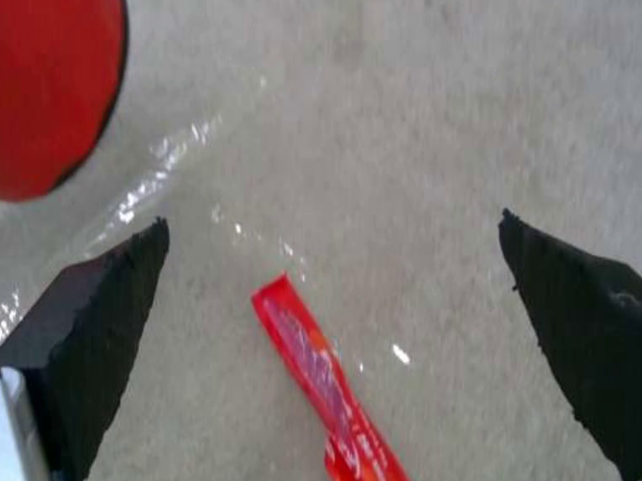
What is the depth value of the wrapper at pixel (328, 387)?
About 31.9 centimetres
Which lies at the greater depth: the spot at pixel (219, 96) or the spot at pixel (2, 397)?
The spot at pixel (219, 96)
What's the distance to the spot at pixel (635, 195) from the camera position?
About 39.4 centimetres
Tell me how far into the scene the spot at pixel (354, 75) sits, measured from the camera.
About 48.4 centimetres
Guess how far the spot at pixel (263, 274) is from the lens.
About 38.1 centimetres
